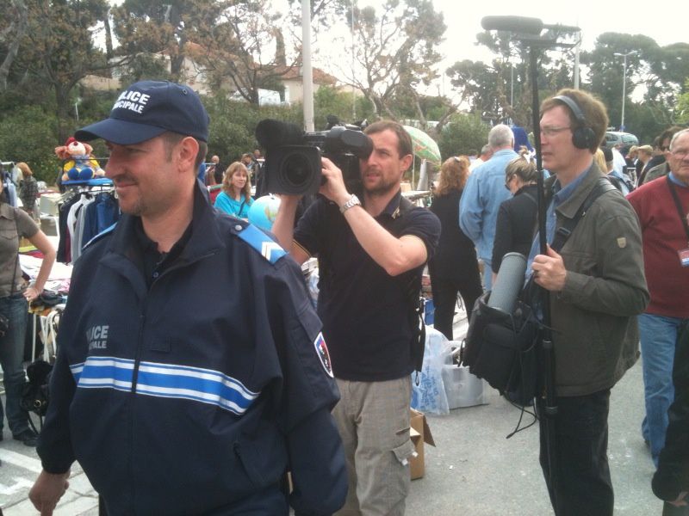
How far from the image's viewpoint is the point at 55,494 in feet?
6.95

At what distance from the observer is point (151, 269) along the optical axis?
1.90m

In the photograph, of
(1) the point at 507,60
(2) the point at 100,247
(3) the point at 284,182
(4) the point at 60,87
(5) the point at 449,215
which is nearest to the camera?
(2) the point at 100,247

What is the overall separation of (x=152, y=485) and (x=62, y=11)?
3525cm

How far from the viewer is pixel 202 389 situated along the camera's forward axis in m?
1.70

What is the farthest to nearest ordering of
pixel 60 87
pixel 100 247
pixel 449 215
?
1. pixel 60 87
2. pixel 449 215
3. pixel 100 247

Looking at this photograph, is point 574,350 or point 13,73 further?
point 13,73

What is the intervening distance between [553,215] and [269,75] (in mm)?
32664

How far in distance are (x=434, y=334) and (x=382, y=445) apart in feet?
8.04

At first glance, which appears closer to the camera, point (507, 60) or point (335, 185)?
point (335, 185)

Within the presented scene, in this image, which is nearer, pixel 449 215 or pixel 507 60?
pixel 449 215

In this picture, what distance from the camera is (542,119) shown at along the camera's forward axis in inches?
109

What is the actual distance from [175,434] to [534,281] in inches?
62.9

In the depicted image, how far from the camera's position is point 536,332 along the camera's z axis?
266 centimetres

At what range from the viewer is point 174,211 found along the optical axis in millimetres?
1923

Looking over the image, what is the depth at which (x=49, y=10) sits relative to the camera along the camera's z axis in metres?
30.5

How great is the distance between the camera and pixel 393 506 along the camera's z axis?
9.30 ft

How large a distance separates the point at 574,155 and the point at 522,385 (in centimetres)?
94

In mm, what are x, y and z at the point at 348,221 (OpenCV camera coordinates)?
(15, -145, 2711)

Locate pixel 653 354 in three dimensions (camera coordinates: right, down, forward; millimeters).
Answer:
(1789, 561, 3977)

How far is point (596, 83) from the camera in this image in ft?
244

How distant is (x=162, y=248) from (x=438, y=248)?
14.6 ft

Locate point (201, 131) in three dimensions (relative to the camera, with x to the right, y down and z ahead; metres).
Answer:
(-0.40, -0.36, 1.92)
